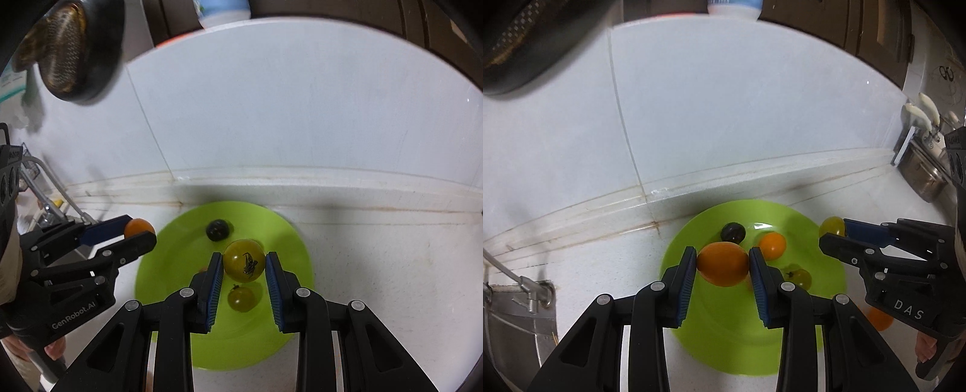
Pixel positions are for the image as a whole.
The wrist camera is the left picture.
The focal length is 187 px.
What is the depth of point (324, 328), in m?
0.05
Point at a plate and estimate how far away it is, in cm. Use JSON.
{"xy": [169, 271], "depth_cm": 22.1}
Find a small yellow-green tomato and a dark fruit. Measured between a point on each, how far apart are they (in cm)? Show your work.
Small yellow-green tomato: pixel (240, 298), depth ≈ 16.8 cm
Dark fruit: pixel (217, 230), depth ≈ 22.9 cm
Difference in the image plane ≈ 6.8 cm
Depth difference = 22.9 - 16.8 = 6.1 cm
Distance = √(difference in the image plane² + depth difference²) = √(6.8² + 6.1²) = 9.1 cm
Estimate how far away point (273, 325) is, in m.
0.16
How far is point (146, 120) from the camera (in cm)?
20.9
